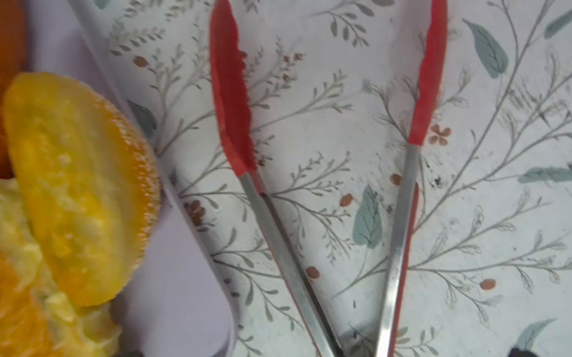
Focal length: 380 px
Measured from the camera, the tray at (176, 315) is 0.240 meters away.
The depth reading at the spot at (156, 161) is 0.224 meters.
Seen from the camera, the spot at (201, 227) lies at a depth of 0.239 meters.
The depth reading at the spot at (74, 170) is 0.194 meters.
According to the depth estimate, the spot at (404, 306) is 0.208 meters from the camera.
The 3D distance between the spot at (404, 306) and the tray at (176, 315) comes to 0.135 meters.
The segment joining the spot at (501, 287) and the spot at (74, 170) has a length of 0.225 meters.
